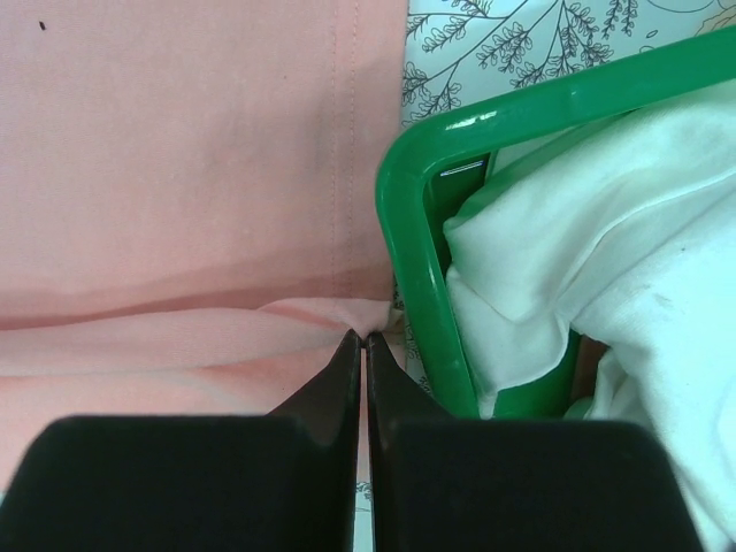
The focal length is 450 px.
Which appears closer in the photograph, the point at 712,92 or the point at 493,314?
the point at 712,92

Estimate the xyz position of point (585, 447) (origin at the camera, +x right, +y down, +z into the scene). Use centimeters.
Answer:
(1.6, 1.2, 3.2)

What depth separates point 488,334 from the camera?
14.7cm

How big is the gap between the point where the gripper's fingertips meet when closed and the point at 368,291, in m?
0.036

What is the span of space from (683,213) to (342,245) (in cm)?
11.1

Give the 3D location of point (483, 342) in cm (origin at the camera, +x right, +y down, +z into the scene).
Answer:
(3.7, 2.0, 14.5)

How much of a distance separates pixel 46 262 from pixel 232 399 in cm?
9.3

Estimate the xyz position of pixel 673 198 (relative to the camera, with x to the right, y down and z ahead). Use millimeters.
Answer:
(82, -22, 120)

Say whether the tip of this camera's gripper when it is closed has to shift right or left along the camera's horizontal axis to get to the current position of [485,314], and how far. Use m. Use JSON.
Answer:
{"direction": "right", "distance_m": 0.040}

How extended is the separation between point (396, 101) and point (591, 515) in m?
0.154

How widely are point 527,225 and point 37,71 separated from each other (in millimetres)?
175

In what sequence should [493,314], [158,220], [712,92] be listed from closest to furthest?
[712,92], [493,314], [158,220]

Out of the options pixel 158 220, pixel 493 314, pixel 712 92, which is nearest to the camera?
pixel 712 92

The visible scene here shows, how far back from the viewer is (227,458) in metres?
0.032

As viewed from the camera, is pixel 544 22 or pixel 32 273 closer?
pixel 544 22

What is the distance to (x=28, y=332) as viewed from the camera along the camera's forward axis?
182 mm

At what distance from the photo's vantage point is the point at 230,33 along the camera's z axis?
15.4 centimetres

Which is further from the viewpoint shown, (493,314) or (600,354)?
(600,354)

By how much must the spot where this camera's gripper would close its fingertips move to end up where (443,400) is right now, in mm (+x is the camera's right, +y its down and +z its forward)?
(23, 15, -22)

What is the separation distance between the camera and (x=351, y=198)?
0.565 feet

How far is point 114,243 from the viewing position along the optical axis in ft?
0.581

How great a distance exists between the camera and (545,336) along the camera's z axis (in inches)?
5.66

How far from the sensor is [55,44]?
0.154m

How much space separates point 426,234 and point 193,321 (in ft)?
0.339

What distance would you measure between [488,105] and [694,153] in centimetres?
6.0

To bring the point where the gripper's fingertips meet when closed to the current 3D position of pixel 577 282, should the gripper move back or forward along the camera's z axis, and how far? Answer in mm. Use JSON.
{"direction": "back", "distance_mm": 18}

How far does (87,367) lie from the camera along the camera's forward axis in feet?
0.593
